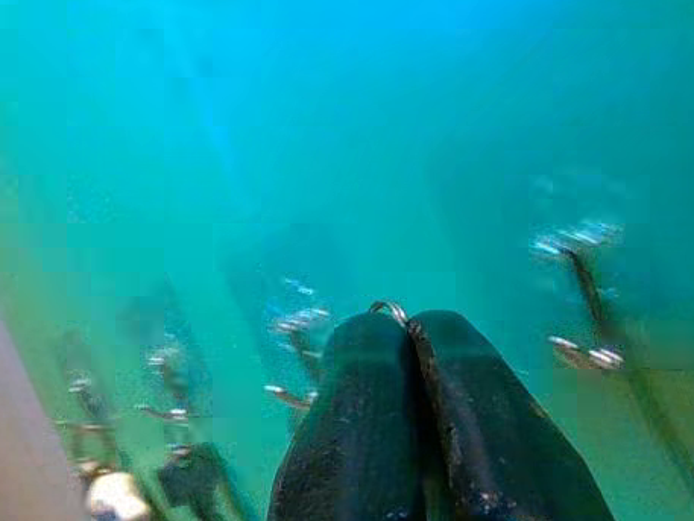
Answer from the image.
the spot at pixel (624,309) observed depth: 10.8 centimetres.
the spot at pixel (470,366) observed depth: 7.6 centimetres.
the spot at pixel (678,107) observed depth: 9.3 centimetres.
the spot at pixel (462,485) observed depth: 6.3 centimetres.
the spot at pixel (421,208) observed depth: 13.0 centimetres.
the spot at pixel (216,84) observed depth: 16.0 centimetres.
